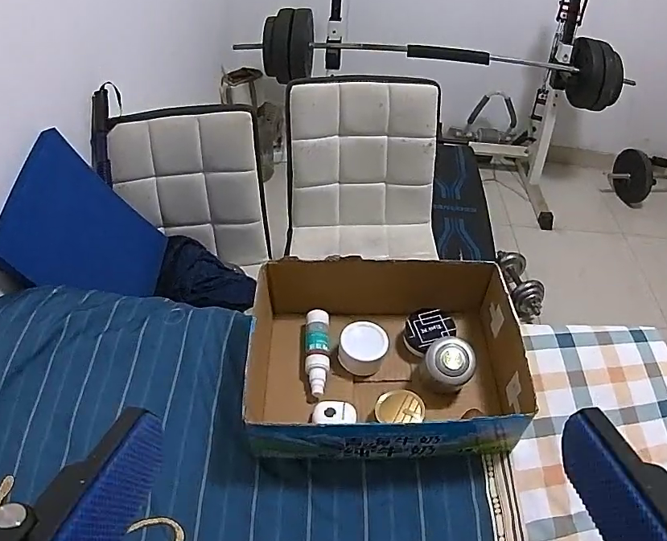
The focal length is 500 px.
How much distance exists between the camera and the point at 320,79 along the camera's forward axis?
1.15 metres

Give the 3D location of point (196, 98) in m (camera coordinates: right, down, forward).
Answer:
(-0.512, -0.634, 1.707)

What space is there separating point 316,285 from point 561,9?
171.8 centimetres

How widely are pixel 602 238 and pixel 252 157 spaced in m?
1.66

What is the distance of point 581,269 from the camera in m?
1.84

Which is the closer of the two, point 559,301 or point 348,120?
point 348,120

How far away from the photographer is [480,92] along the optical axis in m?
2.14

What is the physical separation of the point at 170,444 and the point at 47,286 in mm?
383

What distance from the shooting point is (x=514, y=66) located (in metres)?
2.03

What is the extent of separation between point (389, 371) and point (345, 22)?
1600 mm

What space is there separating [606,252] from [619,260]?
7.3cm

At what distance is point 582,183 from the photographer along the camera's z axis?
229.1 centimetres

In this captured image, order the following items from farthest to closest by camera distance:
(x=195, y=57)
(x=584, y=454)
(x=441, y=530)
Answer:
(x=195, y=57)
(x=441, y=530)
(x=584, y=454)

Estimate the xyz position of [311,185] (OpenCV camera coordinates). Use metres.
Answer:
(-0.058, -0.224, 1.292)

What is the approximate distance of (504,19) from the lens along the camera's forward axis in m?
1.93

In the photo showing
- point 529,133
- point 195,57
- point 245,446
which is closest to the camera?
point 245,446

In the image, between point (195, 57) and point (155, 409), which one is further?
point (195, 57)

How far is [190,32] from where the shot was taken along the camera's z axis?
1.53 m

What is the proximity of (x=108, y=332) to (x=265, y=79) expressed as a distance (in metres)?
1.63

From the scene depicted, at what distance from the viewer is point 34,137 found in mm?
805

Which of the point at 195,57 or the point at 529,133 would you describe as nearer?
the point at 195,57

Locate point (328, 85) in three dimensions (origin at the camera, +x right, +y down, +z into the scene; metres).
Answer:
(-0.015, -0.450, 1.147)

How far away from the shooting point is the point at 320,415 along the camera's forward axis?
1.944ft
